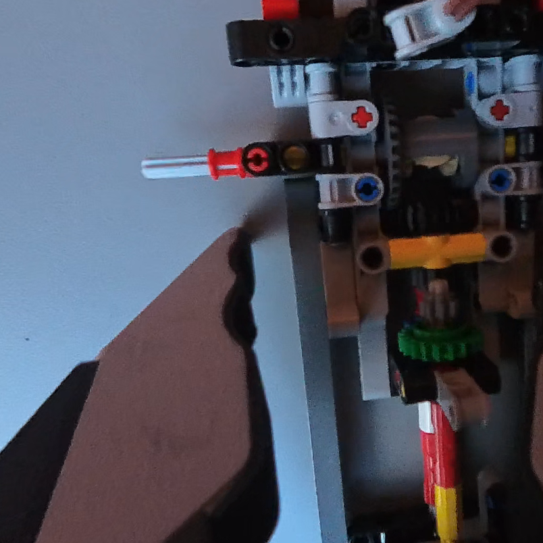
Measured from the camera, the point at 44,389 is 0.175 meters away.
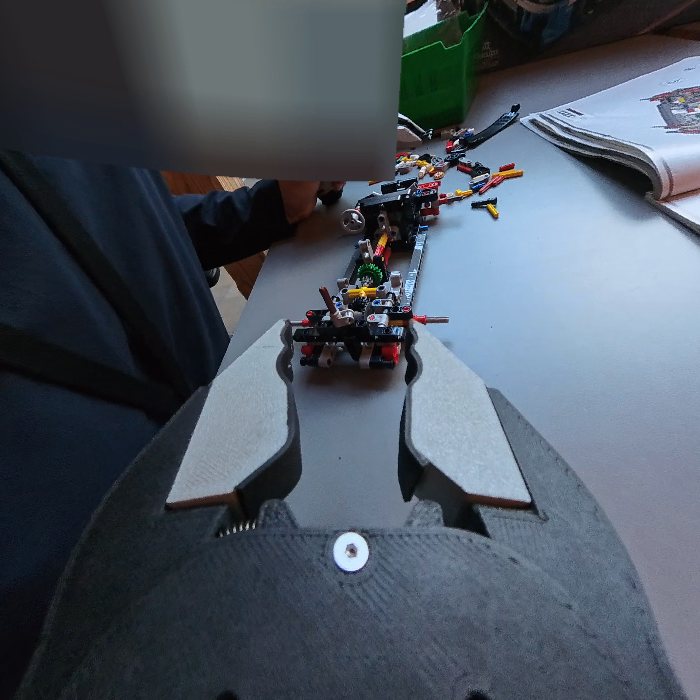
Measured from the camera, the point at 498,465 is 0.069 meters away.
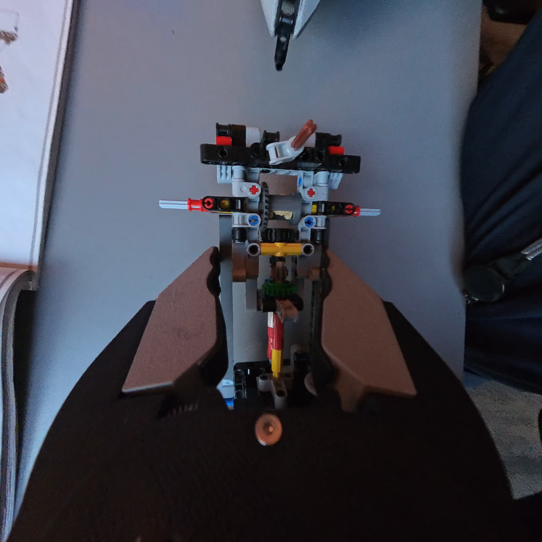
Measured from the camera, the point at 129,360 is 0.068 meters away.
